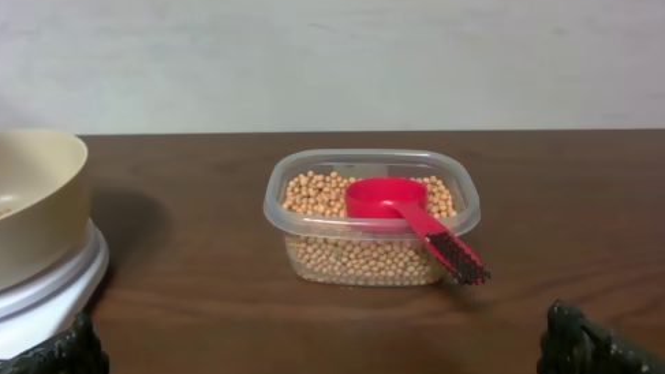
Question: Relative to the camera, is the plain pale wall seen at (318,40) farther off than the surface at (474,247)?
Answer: yes

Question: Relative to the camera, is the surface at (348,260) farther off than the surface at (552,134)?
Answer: no

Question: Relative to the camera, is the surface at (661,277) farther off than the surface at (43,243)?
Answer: yes

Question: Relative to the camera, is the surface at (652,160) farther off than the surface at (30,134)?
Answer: yes

